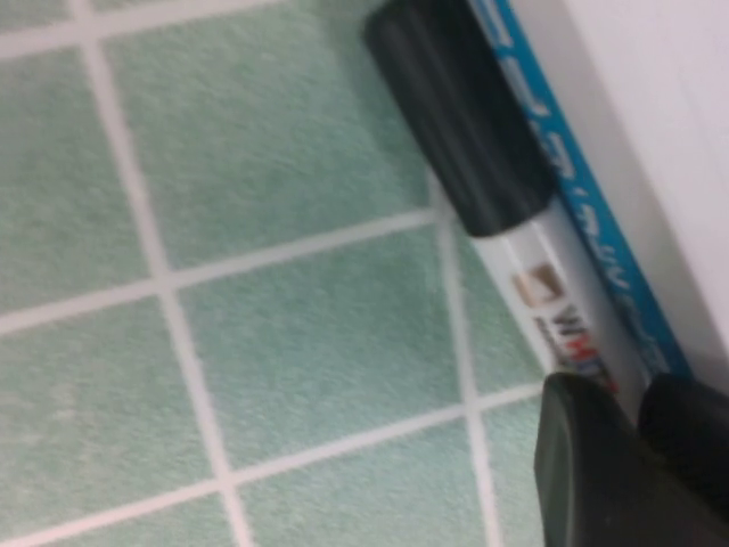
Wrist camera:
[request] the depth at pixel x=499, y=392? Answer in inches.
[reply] 5.2 in.
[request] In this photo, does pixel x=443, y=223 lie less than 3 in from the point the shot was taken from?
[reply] Nope.
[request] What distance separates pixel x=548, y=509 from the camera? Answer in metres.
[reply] 0.109 m.
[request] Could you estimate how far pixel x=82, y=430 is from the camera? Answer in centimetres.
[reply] 11.8 cm.
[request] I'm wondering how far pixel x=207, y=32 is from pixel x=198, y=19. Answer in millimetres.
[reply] 2 mm.
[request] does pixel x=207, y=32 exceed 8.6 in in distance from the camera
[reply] Nope.
